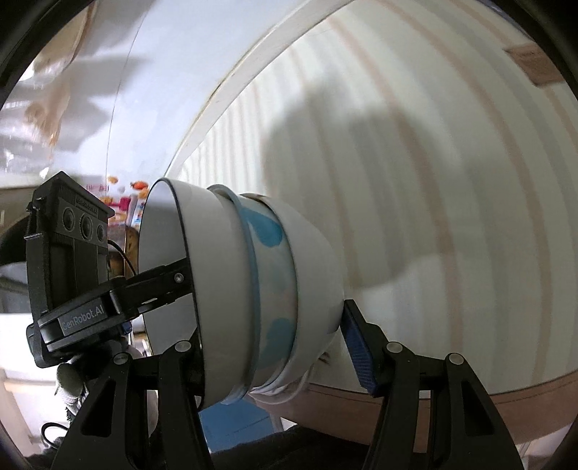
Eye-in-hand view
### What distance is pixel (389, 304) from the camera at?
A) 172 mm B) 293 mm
A)

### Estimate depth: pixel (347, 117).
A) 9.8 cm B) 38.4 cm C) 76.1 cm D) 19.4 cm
D)

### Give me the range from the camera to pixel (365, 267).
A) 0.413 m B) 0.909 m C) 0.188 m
C)

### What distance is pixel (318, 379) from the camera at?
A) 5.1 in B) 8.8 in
B)

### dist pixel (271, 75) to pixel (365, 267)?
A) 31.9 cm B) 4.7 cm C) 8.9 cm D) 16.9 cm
A)

